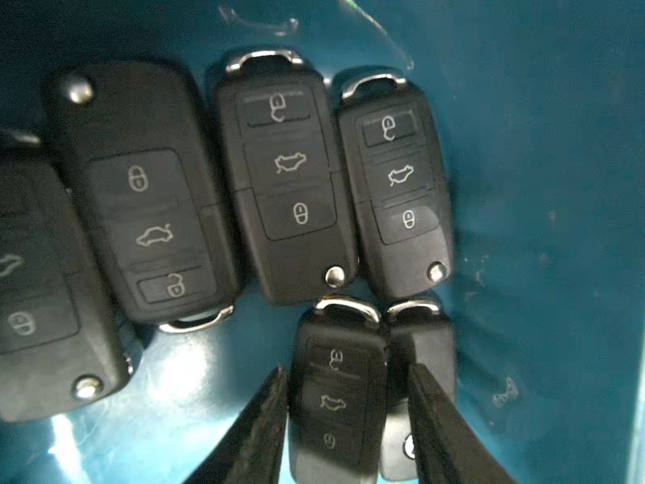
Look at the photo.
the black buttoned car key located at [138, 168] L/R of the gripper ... Left.
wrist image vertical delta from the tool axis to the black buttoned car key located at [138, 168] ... 71 mm up.
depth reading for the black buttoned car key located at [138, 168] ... 67 mm.
